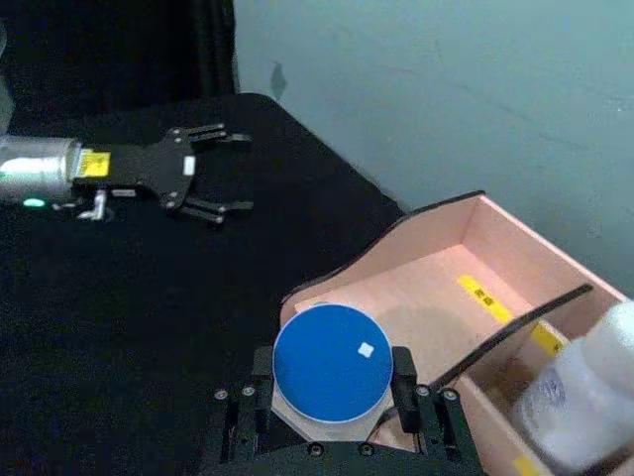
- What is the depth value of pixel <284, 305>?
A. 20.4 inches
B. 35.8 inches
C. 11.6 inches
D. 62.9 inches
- C
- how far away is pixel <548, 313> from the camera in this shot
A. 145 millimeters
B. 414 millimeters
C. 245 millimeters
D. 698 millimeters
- C
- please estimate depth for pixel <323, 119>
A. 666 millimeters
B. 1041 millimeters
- A
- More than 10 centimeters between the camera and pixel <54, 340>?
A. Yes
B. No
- A
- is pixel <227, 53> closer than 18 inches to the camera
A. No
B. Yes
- A
